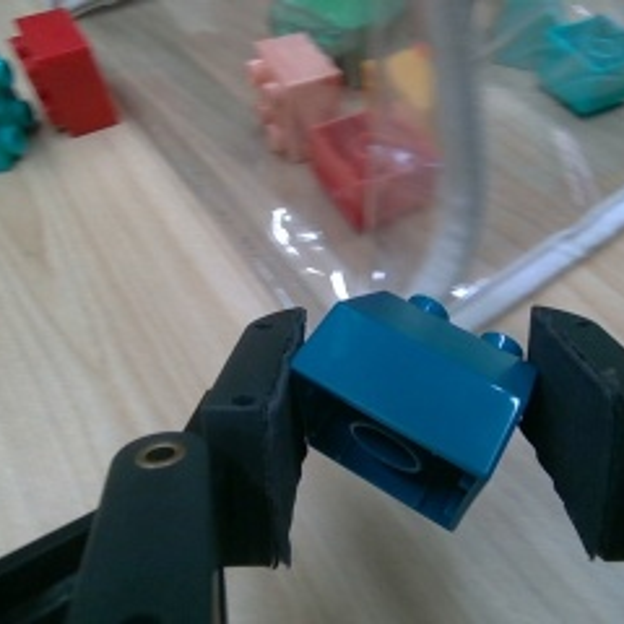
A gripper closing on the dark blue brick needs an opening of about 0.032 metres.
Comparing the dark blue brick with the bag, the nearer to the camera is the dark blue brick.
